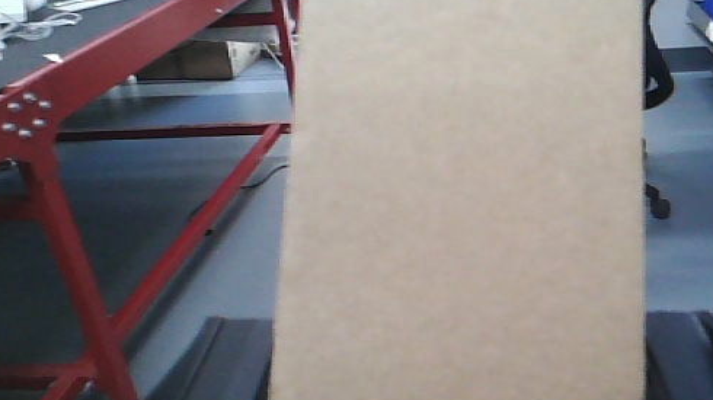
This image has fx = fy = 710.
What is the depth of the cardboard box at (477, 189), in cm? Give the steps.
Real size ≈ 4.4 cm
Edge pixels: (287, 189), (642, 189)
Apparent size = 642 − 287 = 355 px
Depth = focal length × real size / apparent size = 710 × 4.4 / 355 = 8.8 cm
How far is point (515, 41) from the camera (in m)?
0.092
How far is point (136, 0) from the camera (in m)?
1.809
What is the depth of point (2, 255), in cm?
224.3
